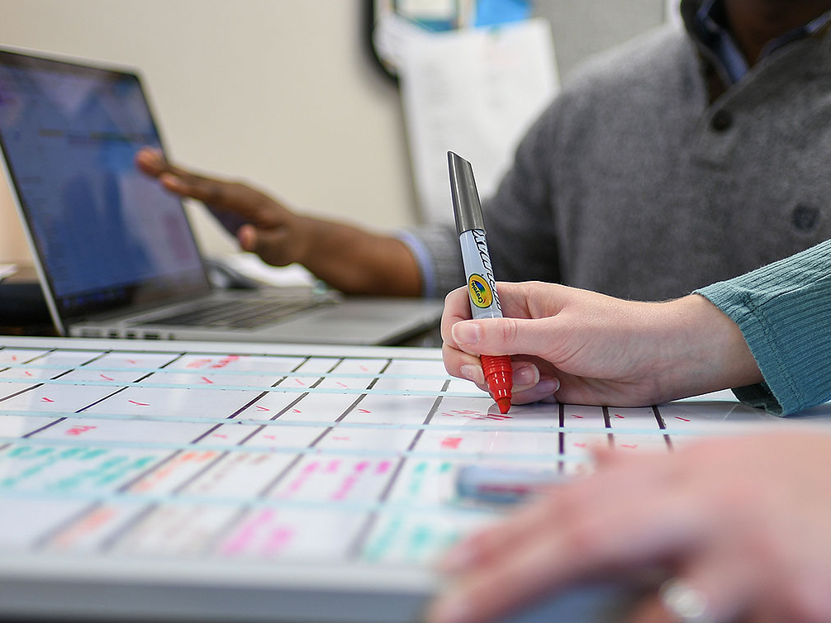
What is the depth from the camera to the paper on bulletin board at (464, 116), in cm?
142.1
